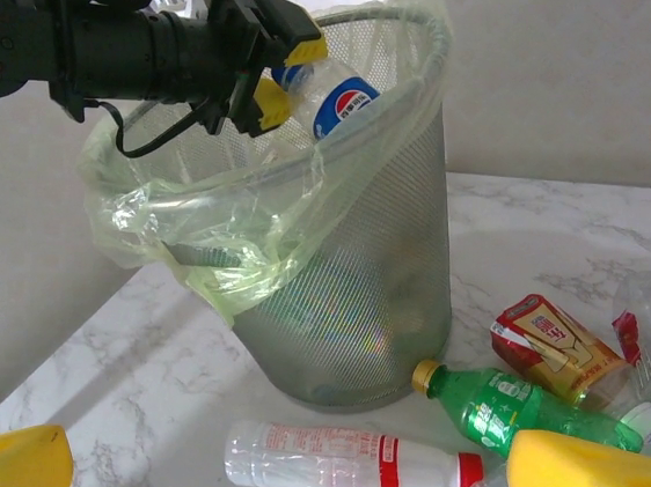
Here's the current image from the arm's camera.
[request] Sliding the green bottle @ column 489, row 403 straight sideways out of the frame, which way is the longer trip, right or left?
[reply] Left
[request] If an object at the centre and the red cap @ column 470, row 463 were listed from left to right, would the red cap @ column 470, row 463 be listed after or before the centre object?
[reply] After
